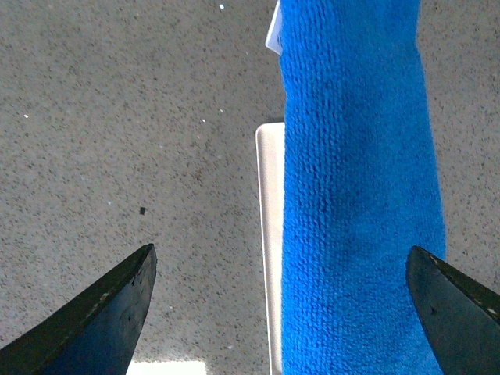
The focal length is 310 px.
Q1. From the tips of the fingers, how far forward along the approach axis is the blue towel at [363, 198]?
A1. 34 millimetres

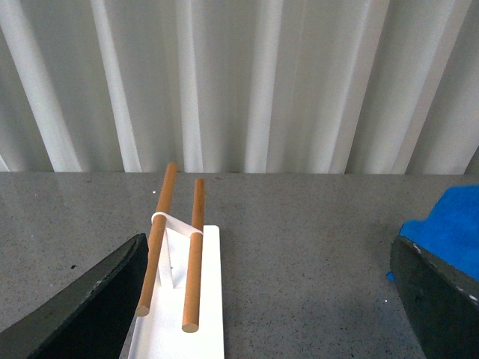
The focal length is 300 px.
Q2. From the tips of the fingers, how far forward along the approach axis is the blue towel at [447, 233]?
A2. 204 millimetres

